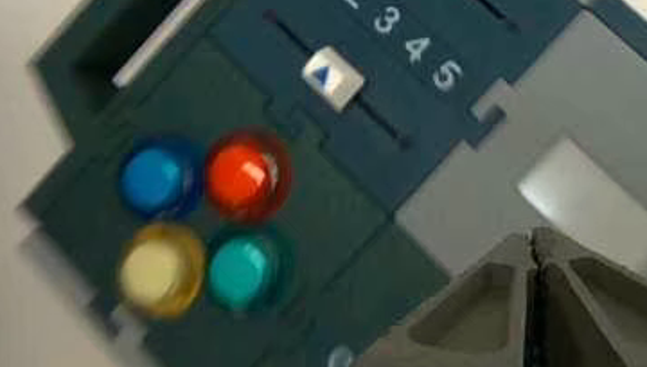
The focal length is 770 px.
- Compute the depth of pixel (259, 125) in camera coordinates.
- Roughly 28.9 centimetres from the viewpoint.
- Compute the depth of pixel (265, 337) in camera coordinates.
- Roughly 28.7 centimetres from the viewpoint.
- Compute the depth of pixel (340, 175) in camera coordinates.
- Roughly 27.8 centimetres from the viewpoint.
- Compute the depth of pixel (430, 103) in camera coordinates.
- Roughly 26.8 centimetres from the viewpoint.
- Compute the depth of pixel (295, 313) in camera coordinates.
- Roughly 28.3 centimetres from the viewpoint.
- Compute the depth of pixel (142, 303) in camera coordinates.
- Roughly 29.6 centimetres from the viewpoint.
